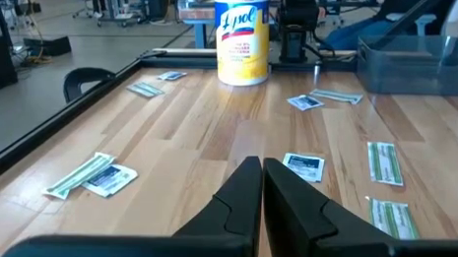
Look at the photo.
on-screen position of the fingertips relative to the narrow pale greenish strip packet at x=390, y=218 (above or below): above
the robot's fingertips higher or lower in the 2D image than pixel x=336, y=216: higher
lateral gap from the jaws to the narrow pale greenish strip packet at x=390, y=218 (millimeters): right: 141
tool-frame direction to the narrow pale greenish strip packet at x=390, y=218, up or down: down
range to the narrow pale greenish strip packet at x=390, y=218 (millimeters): 313
